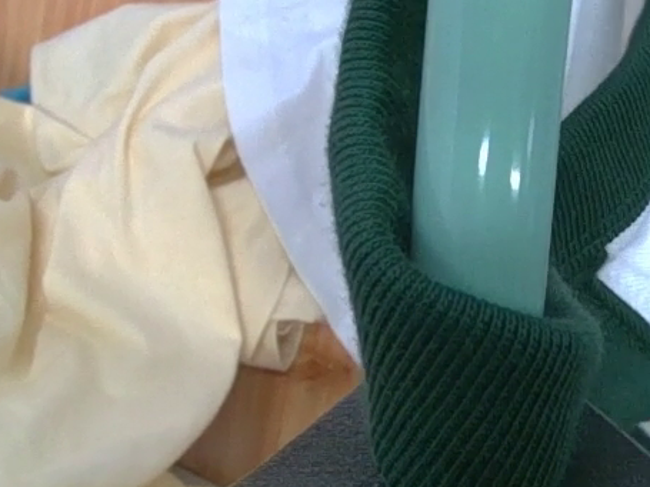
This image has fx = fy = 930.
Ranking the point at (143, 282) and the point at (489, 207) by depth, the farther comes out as the point at (143, 282).
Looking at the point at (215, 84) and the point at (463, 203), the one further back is the point at (215, 84).
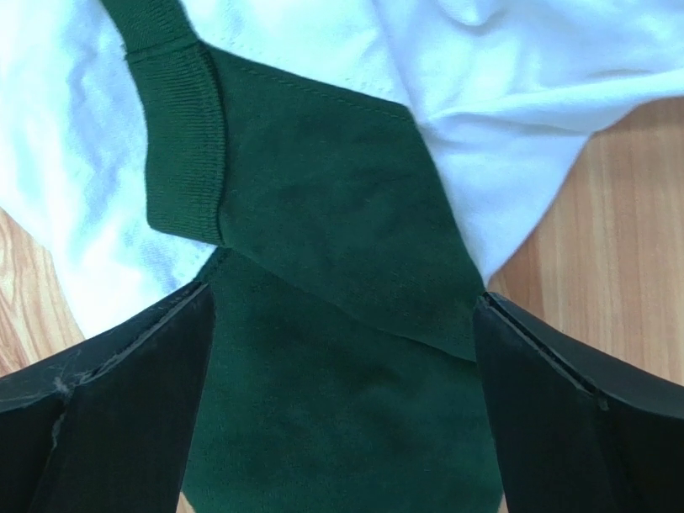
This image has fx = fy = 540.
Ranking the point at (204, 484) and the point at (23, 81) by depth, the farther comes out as the point at (204, 484).
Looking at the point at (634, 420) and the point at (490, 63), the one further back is the point at (490, 63).
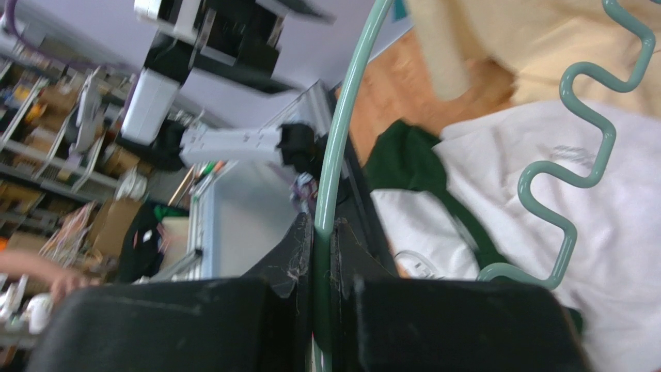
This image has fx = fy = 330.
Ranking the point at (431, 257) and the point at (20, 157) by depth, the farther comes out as the point at (20, 157).
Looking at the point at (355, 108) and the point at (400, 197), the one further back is the point at (355, 108).
